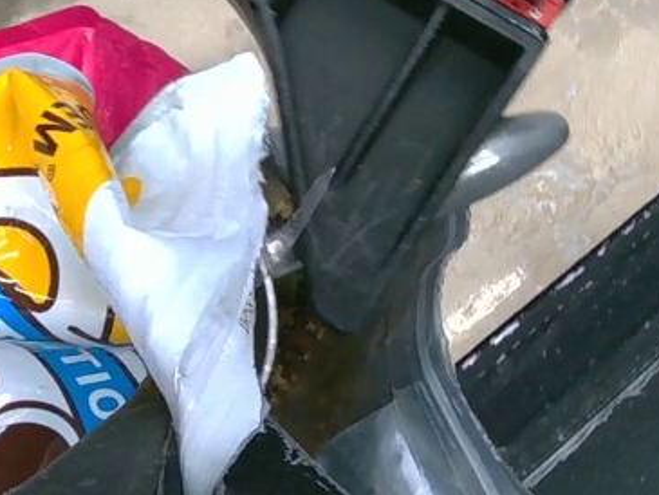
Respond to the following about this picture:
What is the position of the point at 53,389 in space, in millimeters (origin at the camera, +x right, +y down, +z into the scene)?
(-50, 25, 135)

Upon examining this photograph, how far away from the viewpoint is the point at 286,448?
0.312 ft

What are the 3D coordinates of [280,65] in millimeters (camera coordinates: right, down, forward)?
(-12, -42, 178)

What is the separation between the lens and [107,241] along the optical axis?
0.373 ft

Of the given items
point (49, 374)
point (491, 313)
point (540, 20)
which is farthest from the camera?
point (491, 313)

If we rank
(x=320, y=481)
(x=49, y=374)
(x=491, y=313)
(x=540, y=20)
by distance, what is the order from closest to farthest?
(x=320, y=481) < (x=49, y=374) < (x=540, y=20) < (x=491, y=313)

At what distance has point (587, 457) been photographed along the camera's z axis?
39.1 centimetres

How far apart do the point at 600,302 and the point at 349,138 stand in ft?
0.869

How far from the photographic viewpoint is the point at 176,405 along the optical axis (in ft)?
0.324

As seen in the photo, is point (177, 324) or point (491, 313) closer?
point (177, 324)

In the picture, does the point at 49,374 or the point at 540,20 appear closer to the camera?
the point at 49,374

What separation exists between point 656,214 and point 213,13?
0.250 metres

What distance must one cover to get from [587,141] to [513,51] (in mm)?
261

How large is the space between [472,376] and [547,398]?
4.1 cm

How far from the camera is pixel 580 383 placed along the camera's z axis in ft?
1.305

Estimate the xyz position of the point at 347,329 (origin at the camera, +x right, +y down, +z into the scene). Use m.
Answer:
(0.004, 0.019, 0.185)

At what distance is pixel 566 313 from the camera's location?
401 mm

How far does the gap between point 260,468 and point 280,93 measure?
0.111 metres

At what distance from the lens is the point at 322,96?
0.181 metres

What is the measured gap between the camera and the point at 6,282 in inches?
5.41

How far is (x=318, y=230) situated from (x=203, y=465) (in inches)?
3.90

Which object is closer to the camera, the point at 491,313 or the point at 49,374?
the point at 49,374

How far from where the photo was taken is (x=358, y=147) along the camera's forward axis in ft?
0.590
